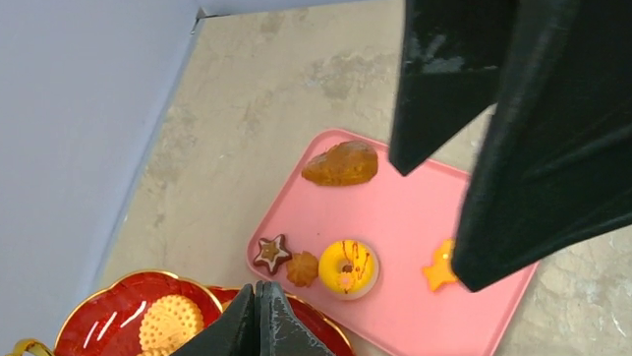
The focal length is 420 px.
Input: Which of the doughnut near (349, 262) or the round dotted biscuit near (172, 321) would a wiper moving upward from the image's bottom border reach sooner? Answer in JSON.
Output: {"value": "the round dotted biscuit"}
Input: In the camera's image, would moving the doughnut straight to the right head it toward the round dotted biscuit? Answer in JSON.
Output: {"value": "no"}
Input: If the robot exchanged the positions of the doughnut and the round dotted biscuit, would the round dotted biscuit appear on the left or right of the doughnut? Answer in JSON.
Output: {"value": "right"}
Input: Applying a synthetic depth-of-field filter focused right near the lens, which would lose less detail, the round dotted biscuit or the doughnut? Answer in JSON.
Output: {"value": "the round dotted biscuit"}
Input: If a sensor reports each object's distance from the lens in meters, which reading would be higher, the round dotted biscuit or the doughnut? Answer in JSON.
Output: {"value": "the doughnut"}
